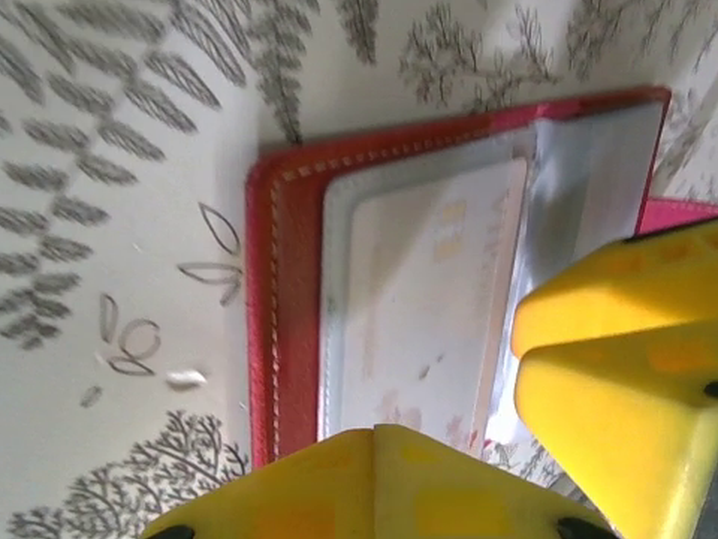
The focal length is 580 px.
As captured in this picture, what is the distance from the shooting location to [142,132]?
0.073 meters

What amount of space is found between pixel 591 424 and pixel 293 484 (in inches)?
2.28

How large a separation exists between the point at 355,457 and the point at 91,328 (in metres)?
0.039

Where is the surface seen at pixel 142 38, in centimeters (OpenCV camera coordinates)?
(-2.6, -2.8, 6.8)

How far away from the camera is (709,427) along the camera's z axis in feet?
0.282

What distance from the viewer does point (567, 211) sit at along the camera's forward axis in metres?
0.158

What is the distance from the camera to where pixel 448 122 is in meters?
0.114

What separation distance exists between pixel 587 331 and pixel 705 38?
137 millimetres

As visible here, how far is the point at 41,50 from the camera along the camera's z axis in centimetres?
6.2

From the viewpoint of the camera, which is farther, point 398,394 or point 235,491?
point 398,394

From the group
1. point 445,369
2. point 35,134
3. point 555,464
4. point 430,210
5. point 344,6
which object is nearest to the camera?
point 35,134

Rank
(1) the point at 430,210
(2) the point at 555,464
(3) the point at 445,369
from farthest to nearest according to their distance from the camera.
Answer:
(2) the point at 555,464, (3) the point at 445,369, (1) the point at 430,210

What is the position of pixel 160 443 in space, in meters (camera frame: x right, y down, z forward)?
(-0.031, 0.027, 0.093)

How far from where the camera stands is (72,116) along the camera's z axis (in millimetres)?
66

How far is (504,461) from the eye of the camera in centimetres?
20.5

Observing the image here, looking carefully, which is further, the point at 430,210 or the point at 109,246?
the point at 430,210

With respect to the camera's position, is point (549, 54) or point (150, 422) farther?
point (549, 54)

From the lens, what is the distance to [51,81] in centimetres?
6.3

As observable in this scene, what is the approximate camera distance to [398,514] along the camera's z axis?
66mm

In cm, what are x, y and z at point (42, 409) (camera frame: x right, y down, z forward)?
(-4.1, 1.8, 7.7)

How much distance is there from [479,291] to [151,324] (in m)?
0.079
